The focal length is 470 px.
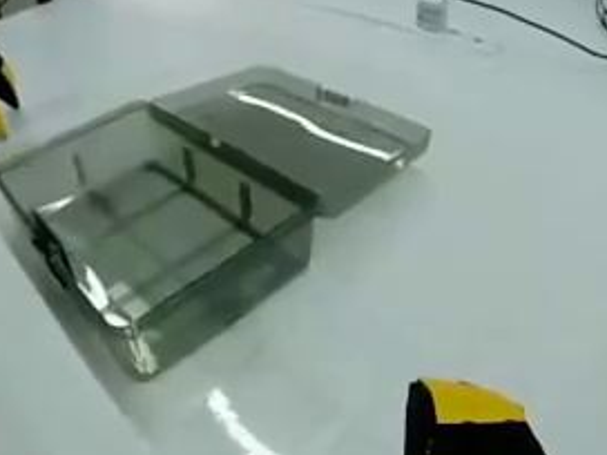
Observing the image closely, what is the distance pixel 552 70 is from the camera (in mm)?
476

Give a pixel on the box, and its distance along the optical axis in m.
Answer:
(150, 219), 0.282 m

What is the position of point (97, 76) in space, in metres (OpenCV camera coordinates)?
(-0.216, -0.161, 0.449)

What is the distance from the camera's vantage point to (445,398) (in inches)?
4.27

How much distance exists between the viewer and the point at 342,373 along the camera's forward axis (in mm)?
211

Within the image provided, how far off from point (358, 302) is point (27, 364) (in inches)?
6.68

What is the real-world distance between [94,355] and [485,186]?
26.7 cm

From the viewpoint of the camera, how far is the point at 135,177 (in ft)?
1.029

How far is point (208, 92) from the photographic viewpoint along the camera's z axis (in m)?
0.347

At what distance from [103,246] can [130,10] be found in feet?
1.757

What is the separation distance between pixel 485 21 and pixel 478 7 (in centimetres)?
6.6

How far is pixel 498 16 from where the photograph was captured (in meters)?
0.614

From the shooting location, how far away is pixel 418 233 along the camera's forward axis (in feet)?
0.924

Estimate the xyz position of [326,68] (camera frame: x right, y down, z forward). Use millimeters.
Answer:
(28, -157, 457)

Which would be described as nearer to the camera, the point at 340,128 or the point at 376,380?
the point at 376,380

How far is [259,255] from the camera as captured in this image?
0.210 m

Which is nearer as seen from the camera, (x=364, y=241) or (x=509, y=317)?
(x=509, y=317)

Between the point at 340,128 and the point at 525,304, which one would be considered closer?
the point at 525,304
